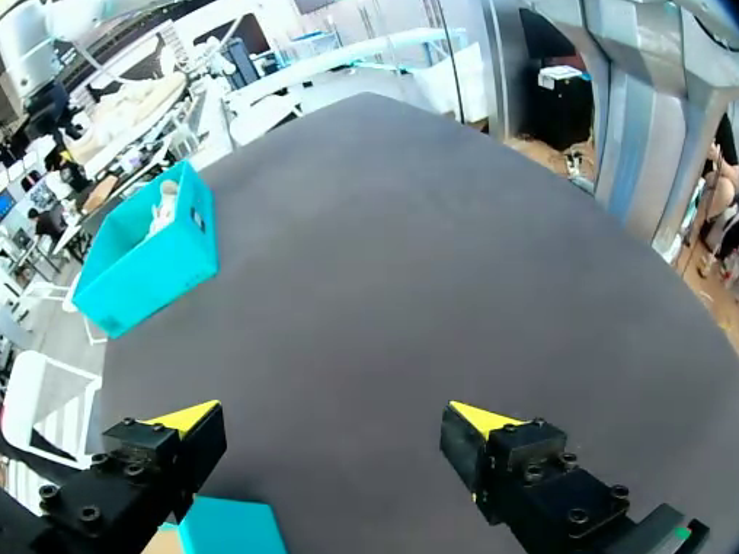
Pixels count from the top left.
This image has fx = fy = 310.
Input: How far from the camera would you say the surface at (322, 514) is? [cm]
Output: 24.0
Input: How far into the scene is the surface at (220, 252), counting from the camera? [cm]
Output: 56.2
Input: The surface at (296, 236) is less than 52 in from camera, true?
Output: Yes
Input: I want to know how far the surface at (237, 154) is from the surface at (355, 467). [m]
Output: 0.992
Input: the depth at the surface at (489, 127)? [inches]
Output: 78.4
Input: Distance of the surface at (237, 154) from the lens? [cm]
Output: 92.0
